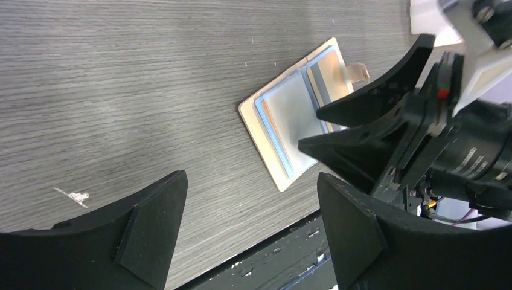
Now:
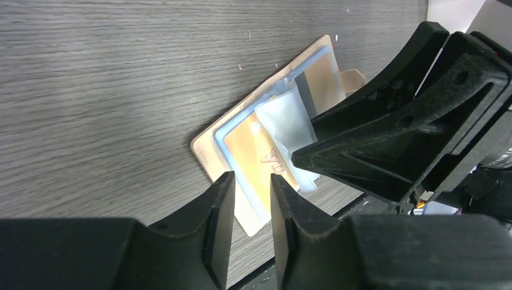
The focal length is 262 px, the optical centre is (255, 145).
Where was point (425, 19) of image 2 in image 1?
[410, 28]
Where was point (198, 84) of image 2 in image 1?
[214, 75]
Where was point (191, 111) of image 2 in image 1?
[209, 95]
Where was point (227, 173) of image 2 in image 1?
moved
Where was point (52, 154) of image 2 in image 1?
[115, 118]
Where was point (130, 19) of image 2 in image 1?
[166, 28]
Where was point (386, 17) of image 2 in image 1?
[370, 26]
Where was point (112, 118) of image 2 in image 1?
[153, 96]
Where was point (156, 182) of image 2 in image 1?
[183, 148]
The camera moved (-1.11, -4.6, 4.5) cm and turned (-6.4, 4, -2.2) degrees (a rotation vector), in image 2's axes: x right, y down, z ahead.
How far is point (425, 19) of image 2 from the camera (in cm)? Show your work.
In image 1: (410, 28)
Lens distortion: small
With the camera's turn undone = (410, 28) rotated by (6.4, -4, 2.2) degrees = (399, 2)
Parallax in x = 399 − 425 = -26 px
Pixels from centre = 399 − 255 = 144 px
Depth = (focal length × move right − pixels from centre × move ahead) ÷ parallax = (262 × (-1.11) − 144 × 4.5) ÷ (-26) = (-290.82 − 648) ÷ (-26) = -938.82 ÷ (-26) = 36.1 cm
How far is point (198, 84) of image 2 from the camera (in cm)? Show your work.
In image 1: (214, 75)
Lens distortion: small
With the camera's turn undone = (214, 75) rotated by (6.4, -4, 2.2) degrees = (197, 39)
Parallax in y = 39 − 84 = -45 px
Pixels from centre = 39 − 145 = -106 px
Depth = (focal length × move down − pixels from centre × move ahead) ÷ parallax = (262 × (-4.6) − (-106) × 4.5) ÷ (-45) = (-1205.2 − (-477)) ÷ (-45) = -728.2 ÷ (-45) = 16.2 cm
